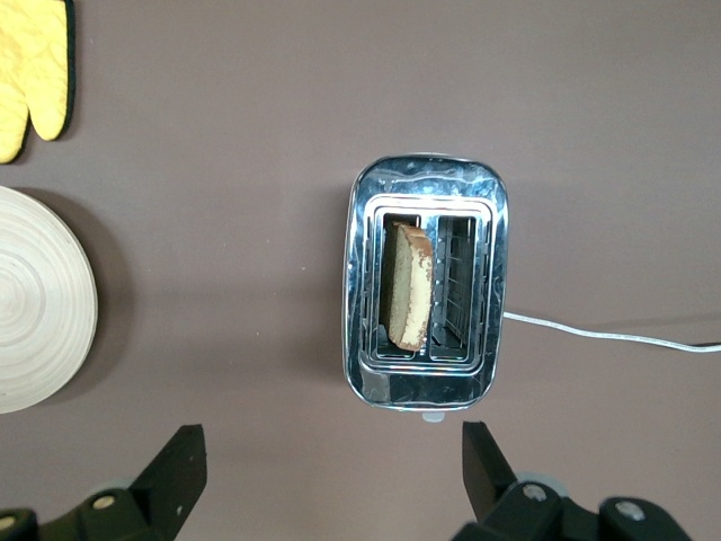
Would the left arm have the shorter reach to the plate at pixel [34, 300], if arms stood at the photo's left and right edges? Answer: yes
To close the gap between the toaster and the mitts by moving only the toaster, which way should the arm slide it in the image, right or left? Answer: left
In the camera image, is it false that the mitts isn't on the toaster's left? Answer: yes
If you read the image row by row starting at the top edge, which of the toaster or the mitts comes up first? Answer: the mitts
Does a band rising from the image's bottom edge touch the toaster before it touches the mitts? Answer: yes
